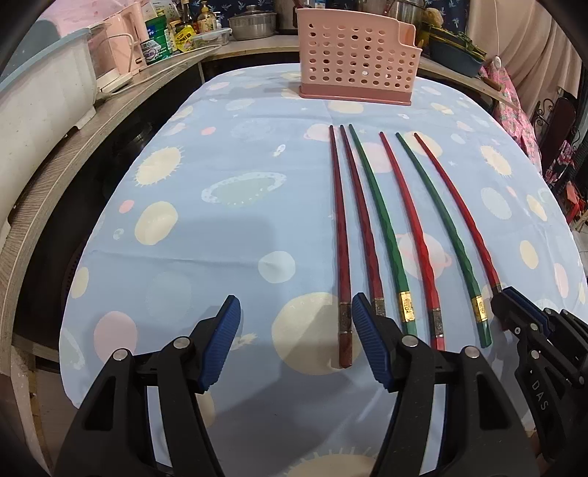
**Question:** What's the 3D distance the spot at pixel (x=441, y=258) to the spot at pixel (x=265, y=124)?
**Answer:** approx 24 centimeters

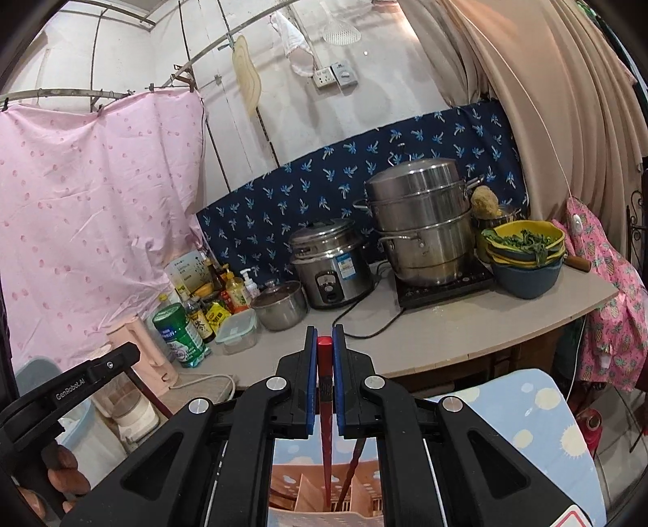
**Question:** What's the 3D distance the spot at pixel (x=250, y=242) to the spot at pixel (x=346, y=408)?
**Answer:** approx 114 centimeters

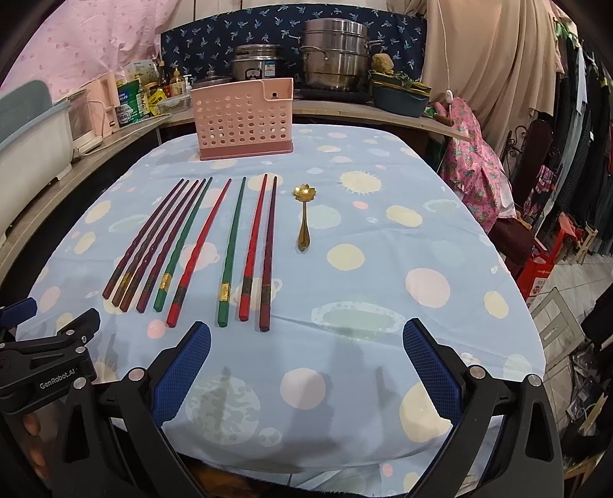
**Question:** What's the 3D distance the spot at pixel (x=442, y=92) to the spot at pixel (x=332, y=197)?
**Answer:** approx 115 centimeters

